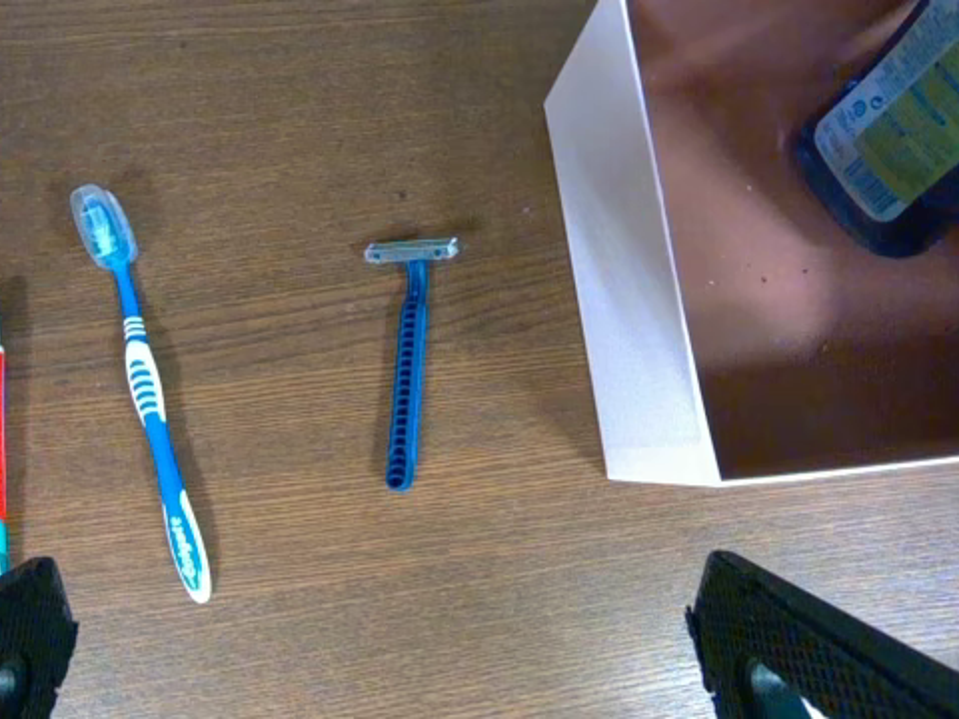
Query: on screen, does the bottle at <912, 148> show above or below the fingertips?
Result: above
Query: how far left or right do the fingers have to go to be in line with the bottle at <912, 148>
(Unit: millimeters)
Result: 216 to the right
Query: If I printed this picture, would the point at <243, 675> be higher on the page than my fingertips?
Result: no
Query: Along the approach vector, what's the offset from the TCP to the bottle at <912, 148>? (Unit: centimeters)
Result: 20.6
